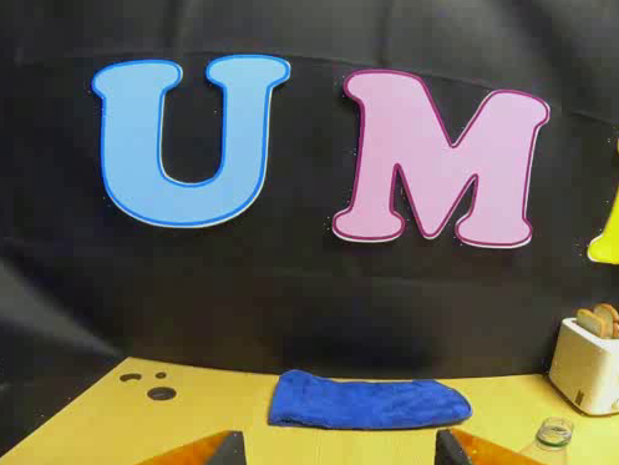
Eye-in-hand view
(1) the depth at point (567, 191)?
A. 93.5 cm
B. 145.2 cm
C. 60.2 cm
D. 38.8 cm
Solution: C
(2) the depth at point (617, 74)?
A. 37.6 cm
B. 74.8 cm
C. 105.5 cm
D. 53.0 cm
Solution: D
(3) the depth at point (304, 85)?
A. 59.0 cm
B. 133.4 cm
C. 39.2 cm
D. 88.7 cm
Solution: A
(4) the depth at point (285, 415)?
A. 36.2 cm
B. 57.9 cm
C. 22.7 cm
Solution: B
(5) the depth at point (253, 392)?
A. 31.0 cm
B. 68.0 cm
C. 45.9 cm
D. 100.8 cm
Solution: B
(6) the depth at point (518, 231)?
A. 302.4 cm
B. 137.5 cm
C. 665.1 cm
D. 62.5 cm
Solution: D
